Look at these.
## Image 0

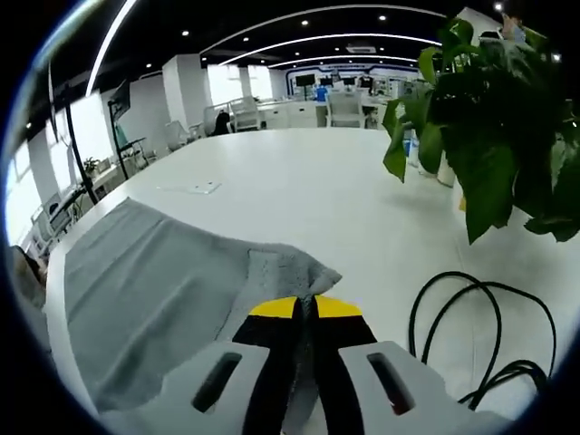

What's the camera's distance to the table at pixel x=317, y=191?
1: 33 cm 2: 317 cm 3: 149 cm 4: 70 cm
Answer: 1
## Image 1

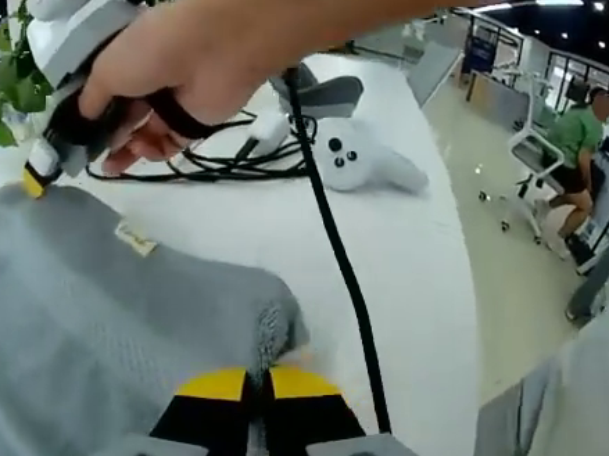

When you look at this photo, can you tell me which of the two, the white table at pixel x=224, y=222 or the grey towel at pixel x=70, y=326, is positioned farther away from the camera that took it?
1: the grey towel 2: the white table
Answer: 2
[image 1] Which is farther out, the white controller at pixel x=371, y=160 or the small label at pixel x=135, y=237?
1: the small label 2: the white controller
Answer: 2
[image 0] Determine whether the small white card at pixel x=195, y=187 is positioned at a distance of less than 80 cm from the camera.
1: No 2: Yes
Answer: 2
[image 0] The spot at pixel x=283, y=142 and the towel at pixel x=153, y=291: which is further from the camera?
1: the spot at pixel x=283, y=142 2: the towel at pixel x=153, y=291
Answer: 1
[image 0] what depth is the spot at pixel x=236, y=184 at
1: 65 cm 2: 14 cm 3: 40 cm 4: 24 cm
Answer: 3
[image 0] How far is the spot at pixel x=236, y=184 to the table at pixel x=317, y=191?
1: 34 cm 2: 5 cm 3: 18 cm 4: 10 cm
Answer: 3
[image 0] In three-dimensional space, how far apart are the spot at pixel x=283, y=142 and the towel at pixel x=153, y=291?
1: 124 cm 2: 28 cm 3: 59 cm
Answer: 3
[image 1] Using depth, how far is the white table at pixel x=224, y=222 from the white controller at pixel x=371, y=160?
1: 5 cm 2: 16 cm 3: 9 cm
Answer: 2
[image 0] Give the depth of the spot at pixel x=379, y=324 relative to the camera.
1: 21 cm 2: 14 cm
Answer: 2
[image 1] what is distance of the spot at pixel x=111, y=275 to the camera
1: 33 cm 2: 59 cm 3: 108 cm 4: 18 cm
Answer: 4
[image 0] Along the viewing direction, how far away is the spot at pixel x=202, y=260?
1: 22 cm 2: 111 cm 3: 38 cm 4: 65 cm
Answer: 1
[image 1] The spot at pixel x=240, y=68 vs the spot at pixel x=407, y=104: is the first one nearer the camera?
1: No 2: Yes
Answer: 2
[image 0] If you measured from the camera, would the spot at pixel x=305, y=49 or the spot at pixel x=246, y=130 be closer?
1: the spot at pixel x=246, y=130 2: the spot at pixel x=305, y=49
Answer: 1
